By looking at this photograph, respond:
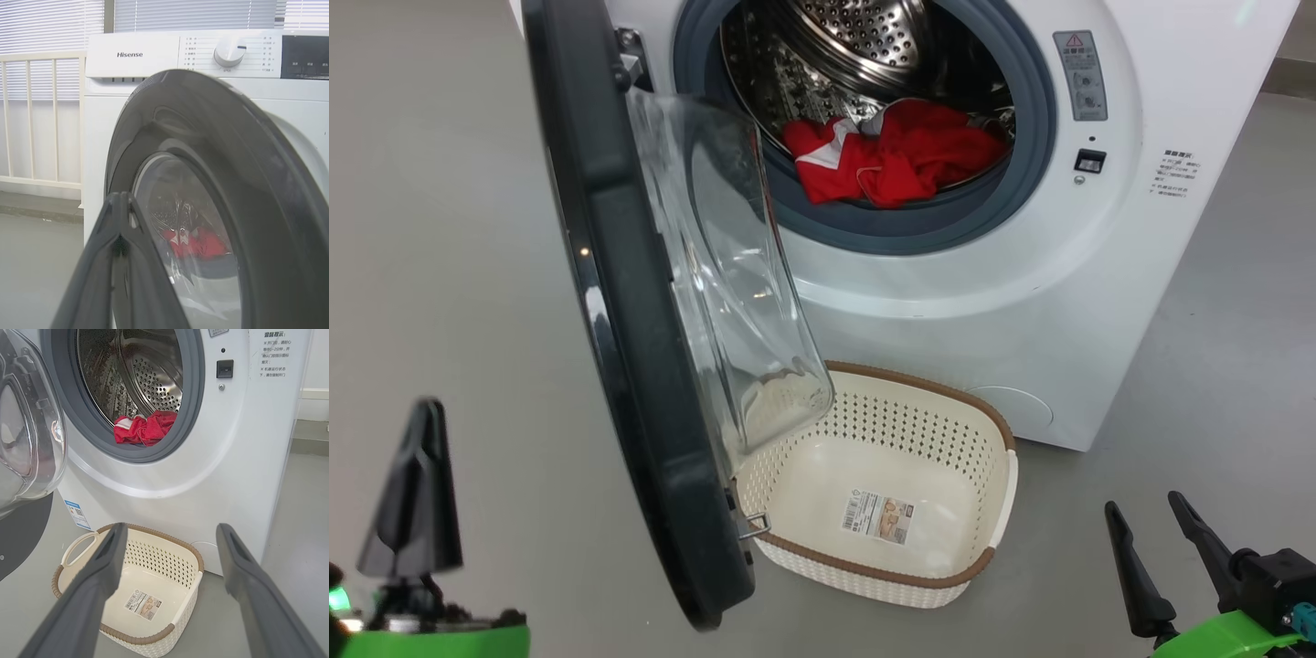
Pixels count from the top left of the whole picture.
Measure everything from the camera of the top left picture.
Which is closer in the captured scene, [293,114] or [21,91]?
[293,114]

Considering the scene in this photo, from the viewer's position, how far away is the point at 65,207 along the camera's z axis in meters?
1.155

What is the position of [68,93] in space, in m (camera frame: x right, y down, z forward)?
(-0.445, -0.330, 0.976)

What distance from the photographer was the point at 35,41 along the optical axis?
931 millimetres

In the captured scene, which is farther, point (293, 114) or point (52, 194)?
point (52, 194)

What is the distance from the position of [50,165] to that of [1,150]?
0.294 metres

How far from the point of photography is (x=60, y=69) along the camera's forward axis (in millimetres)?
948

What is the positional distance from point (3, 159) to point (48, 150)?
0.276 metres

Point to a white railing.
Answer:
(9, 119)

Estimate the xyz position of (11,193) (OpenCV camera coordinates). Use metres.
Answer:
(-0.897, 0.176, 1.191)

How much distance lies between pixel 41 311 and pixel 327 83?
3.204 ft

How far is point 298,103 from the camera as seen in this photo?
45.1 centimetres

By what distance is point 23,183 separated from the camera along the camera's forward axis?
108.2cm

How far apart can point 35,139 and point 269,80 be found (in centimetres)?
104.4

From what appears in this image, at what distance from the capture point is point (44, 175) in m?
1.092

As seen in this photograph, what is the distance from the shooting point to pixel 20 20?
2.984ft

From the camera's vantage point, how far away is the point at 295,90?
0.447m
